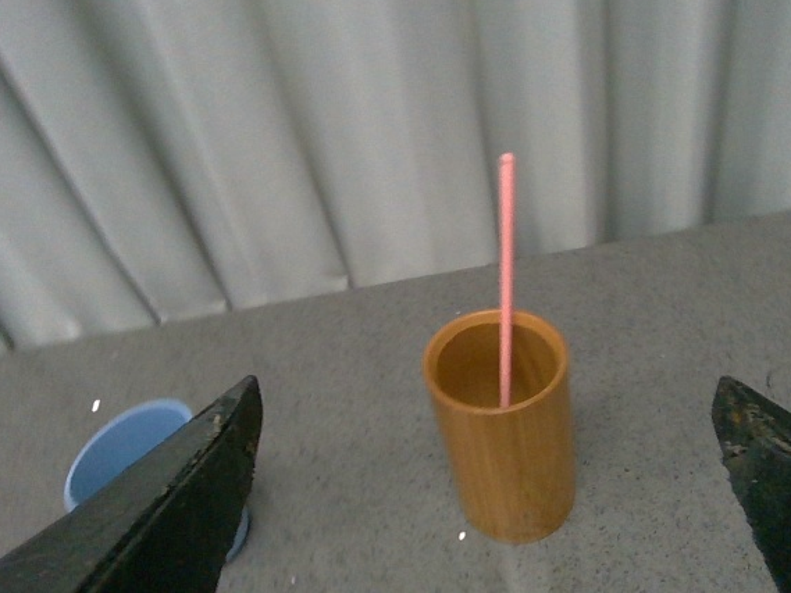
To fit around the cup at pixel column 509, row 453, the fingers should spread 7 cm.
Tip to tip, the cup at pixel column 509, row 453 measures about 15 cm.
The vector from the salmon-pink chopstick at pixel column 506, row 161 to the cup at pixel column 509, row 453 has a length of 16 cm.
